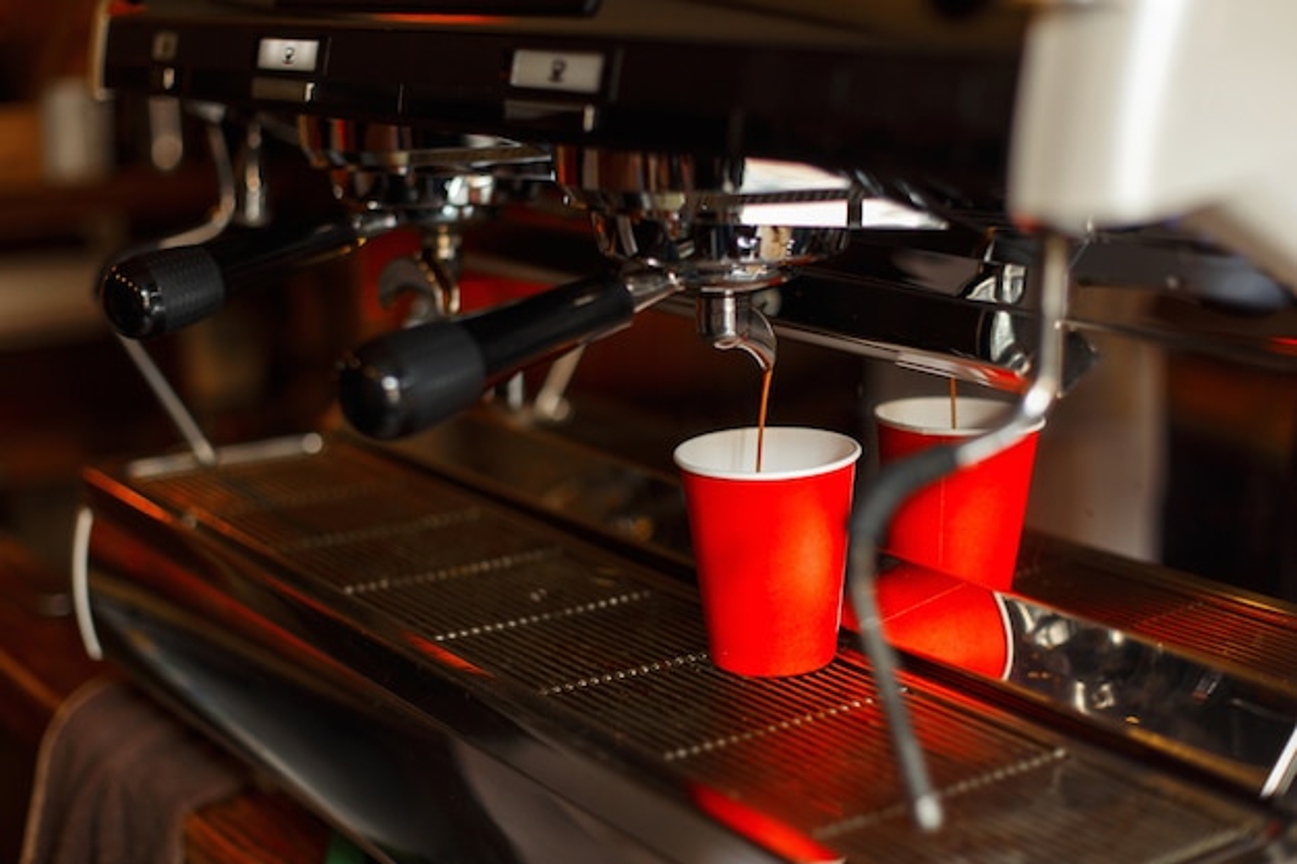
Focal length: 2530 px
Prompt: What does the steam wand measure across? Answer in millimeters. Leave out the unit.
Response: 12

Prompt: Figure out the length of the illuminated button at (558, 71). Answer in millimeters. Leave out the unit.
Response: 34

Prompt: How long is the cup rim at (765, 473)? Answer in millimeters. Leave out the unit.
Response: 78

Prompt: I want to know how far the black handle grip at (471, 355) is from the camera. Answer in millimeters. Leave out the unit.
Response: 924

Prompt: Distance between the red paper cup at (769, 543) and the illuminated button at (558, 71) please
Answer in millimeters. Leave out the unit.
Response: 208

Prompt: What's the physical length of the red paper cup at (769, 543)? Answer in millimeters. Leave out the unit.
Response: 99

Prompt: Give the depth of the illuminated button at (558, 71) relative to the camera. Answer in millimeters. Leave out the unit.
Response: 952

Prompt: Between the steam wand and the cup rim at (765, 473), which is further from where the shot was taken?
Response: cup rim

